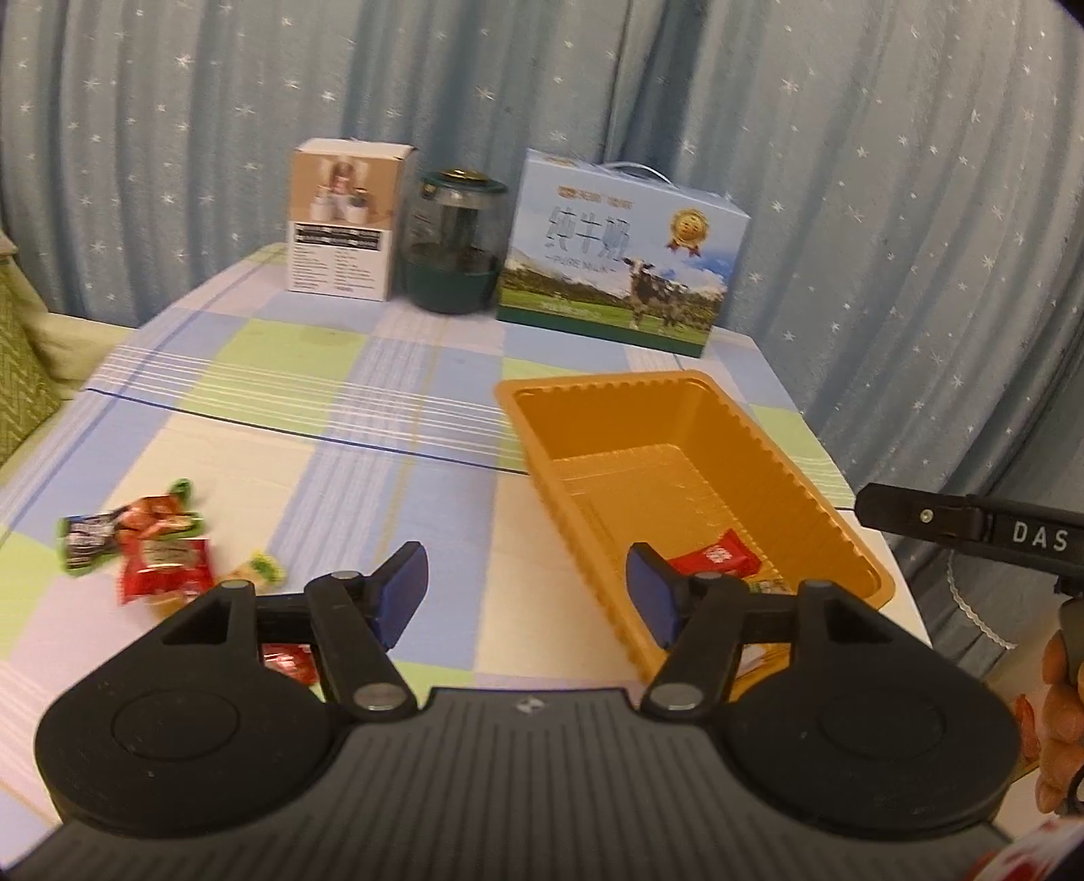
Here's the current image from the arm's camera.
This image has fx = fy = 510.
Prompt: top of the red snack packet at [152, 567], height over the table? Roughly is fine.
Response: about 34 millimetres

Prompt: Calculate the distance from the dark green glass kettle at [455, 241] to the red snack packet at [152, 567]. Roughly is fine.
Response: about 457 millimetres

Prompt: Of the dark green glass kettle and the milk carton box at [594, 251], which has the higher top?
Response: the milk carton box

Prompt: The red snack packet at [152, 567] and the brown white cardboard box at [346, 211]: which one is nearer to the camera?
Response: the red snack packet

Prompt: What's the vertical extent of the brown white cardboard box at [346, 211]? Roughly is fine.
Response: about 181 millimetres

